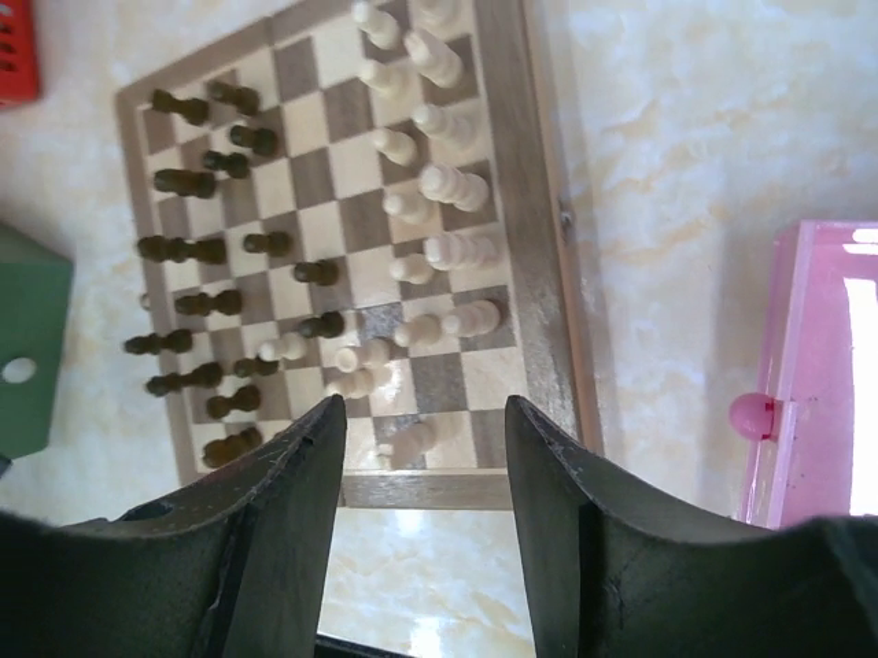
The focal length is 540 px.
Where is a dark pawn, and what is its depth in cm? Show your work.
Position in the image: (236, 165)
Edge pixels: (202, 163), (248, 166)
Size in the image = √((248 − 202)² + (166 − 163)²) = 46 px
Real size ≈ 2.6 cm
Depth = focal length × real size / size in the image = 540 × 2.6 / 46 = 30.5 cm
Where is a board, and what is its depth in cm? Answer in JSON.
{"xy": [318, 191], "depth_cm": 30.3}
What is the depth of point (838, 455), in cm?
19.8
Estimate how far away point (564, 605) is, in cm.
8.4
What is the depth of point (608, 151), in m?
0.260
